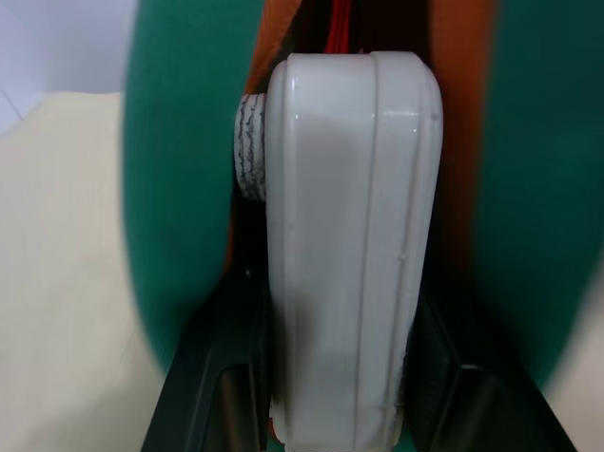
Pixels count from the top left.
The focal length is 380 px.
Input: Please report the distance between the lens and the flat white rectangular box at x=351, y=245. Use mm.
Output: Approx. 62 mm
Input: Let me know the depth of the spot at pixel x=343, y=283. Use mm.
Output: Approx. 63 mm
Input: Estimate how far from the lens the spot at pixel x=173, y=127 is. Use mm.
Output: Approx. 62 mm
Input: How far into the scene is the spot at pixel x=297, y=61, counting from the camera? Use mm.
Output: Approx. 62 mm
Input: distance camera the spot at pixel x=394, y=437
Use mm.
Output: Approx. 75 mm
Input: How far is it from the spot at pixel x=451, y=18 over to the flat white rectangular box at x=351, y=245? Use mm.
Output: Approx. 43 mm
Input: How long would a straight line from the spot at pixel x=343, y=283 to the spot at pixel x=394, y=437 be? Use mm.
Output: Approx. 37 mm
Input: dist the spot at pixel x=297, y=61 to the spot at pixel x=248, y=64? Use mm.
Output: Approx. 9 mm
